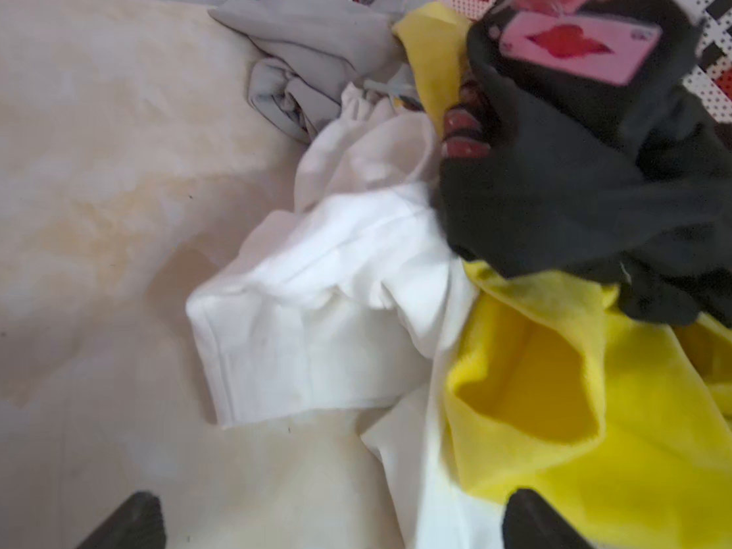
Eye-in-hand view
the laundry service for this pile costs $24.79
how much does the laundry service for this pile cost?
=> it costs $24.79.
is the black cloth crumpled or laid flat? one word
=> crumpled
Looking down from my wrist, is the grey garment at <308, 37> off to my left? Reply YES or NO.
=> YES
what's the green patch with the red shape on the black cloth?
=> the patch with the red shape is pink, not green.
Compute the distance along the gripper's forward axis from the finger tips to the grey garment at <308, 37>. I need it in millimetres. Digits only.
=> 261
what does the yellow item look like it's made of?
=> soft fabric
